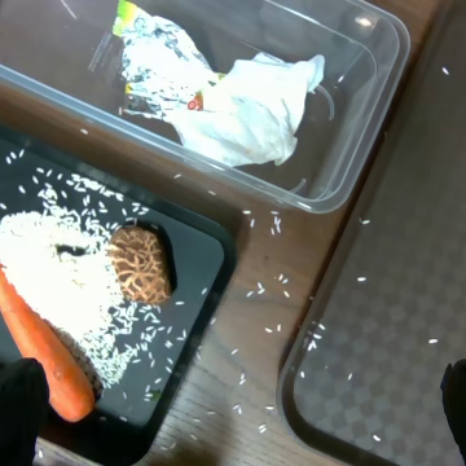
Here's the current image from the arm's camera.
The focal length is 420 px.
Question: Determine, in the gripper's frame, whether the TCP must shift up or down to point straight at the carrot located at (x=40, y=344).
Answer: down

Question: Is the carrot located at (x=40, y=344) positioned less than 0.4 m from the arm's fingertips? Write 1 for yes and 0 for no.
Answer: 1

